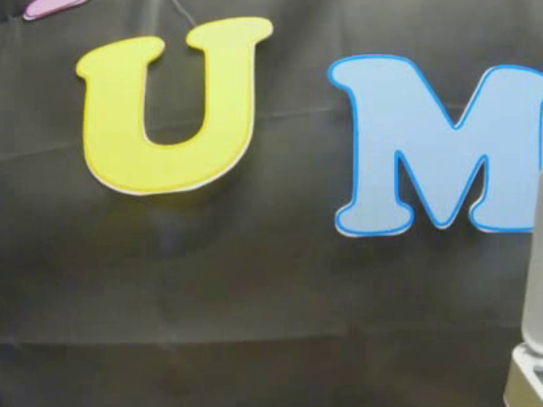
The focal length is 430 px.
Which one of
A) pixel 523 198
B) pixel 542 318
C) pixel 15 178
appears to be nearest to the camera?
pixel 542 318

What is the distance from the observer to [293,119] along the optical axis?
0.66 metres

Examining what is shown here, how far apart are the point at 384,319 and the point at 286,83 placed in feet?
1.50

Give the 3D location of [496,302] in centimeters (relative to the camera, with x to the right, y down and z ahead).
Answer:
(36.2, 16.6, 59.2)

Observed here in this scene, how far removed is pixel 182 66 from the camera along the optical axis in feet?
2.27

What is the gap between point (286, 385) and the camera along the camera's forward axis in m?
0.62

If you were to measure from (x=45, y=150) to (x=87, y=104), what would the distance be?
0.388 feet

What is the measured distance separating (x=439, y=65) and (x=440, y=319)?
482mm

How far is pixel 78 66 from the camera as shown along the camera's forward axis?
696 millimetres

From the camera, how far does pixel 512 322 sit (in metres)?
0.58

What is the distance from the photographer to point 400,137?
2.087 feet

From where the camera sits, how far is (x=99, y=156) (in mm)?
680

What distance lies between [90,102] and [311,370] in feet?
2.13

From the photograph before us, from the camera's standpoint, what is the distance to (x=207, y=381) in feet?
2.10

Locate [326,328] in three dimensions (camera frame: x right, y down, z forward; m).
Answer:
(0.084, 0.219, 0.622)

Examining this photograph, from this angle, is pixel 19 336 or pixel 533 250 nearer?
pixel 533 250

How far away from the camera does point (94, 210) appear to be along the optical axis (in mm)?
673

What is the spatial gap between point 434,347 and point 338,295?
7.35 inches

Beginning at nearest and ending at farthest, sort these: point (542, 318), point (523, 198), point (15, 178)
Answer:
point (542, 318)
point (523, 198)
point (15, 178)

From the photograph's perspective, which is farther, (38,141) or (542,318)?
(38,141)

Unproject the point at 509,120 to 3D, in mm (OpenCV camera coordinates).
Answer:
(383, -179, 616)

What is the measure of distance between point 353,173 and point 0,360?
787 millimetres
